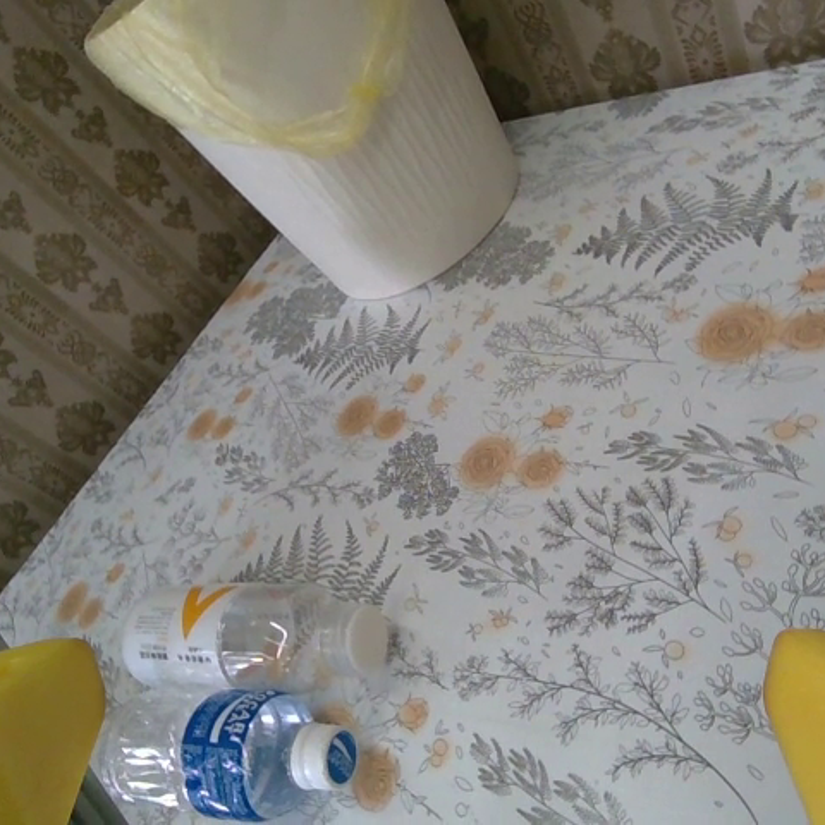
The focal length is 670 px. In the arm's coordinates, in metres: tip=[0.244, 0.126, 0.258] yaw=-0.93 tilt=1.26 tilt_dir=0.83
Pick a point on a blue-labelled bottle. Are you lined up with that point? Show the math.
Blue-labelled bottle: at (224, 758)
Where the gripper would land if it went straight down: below the image
Error right in the image ≈ -0.231 m
Error up in the image ≈ 0.073 m
Image right, in the arm's axes = (cos(yaw), sin(yaw)) = (cos(-0.93), sin(-0.93)) = (0.598, -0.802)
Image up, in the arm's axes = (-sin(yaw), cos(yaw)) = (0.802, 0.598)
Move = error right × image right + error up × image up = -0.231 × (0.598, -0.802) + 0.073 × (0.802, 0.598) = (-0.080, 0.229) m
Target = tip + move = (0.244, 0.126) + (-0.080, 0.229) = (0.164, 0.355) m
Length of the move = √((-0.080)² + 0.229²) = 0.243 m
Lined up (within 0.02 m)? 0.243 ≥ 0.02, so no
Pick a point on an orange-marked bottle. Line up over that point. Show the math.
Orange-marked bottle: at (241, 636)
Where the gripper would land if it went straight down: below the image
Error right in the image ≈ -0.235 m
Error up in the image ≈ 0.140 m
Image right, in the arm's axes = (cos(yaw), sin(yaw)) = (cos(-0.93), sin(-0.93)) = (0.598, -0.802)
Image up, in the arm's axes = (-sin(yaw), cos(yaw)) = (0.802, 0.598)
Move = error right × image right + error up × image up = -0.235 × (0.598, -0.802) + 0.140 × (0.802, 0.598) = (-0.028, 0.272) m
Target = tip + move = (0.244, 0.126) + (-0.028, 0.272) = (0.216, 0.398) m
Length of the move = √((-0.028)² + 0.272²) = 0.273 m
Already lined up (within 0.02 m)? 0.273 ≥ 0.02, so no
